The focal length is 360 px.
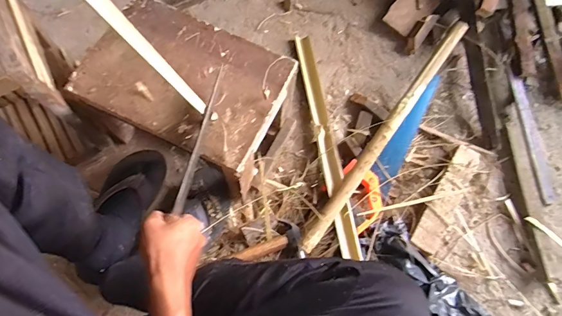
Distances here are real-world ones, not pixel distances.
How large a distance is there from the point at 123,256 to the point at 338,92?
0.574 meters

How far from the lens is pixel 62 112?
58.9cm

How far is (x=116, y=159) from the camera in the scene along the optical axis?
0.776 m

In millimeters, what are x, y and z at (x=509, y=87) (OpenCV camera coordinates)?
(565, -176, 893)

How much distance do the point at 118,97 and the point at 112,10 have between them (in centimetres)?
27.0

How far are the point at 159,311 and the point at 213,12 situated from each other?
2.528 ft

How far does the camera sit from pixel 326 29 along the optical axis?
0.924m

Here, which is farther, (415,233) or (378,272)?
(415,233)

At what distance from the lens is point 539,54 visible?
93.3 centimetres

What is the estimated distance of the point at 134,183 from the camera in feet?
2.282

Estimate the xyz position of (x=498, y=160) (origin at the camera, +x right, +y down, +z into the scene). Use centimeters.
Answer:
(50.7, 0.5, 84.1)

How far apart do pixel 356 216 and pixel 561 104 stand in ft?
2.054

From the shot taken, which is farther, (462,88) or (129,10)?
(462,88)

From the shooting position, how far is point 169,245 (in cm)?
44.5

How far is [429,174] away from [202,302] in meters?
0.558

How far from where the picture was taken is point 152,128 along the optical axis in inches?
22.06

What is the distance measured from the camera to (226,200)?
0.728 m

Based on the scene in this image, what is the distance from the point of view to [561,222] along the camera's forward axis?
2.636ft

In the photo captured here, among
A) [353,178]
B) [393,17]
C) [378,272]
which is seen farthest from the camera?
[393,17]

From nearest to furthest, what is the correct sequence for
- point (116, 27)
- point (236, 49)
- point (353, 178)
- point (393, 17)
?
1. point (116, 27)
2. point (236, 49)
3. point (353, 178)
4. point (393, 17)

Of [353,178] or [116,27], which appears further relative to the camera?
[353,178]

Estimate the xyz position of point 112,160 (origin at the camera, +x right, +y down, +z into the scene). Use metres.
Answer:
(-0.361, 0.006, 0.774)

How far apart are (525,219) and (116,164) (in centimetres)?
88.2
